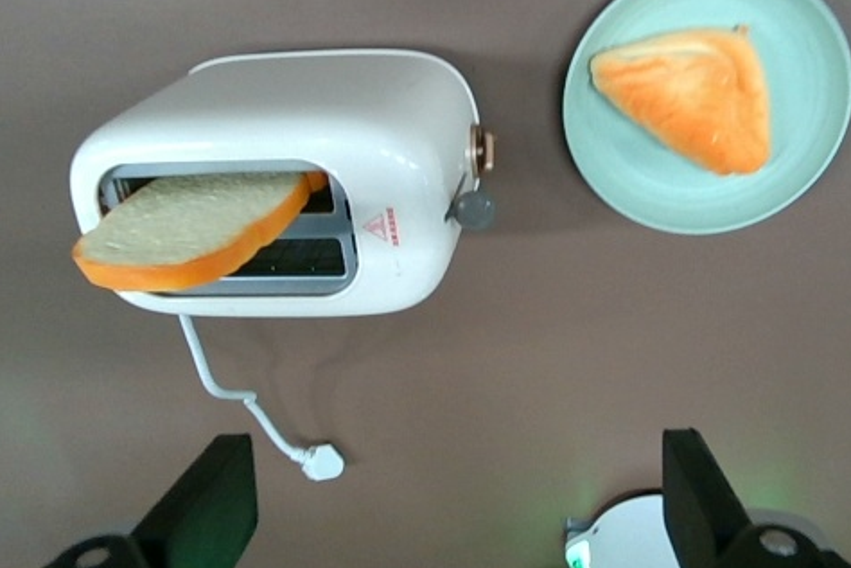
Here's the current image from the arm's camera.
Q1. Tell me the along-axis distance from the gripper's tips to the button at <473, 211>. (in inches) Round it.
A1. 10 in from the fingertips.

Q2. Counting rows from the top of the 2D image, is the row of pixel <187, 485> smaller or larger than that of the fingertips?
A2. The row number is larger for pixel <187, 485>.

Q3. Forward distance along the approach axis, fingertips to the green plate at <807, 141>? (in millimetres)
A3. It's 361 mm.

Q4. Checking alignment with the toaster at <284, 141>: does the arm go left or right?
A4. left

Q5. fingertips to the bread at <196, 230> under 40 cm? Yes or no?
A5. Yes

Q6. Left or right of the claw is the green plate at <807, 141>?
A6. Right, I think.

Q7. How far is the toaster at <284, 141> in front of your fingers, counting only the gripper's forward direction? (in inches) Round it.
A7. Around 9 in forward.

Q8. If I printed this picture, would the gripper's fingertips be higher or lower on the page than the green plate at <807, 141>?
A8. The gripper's fingertips are lower in the picture.

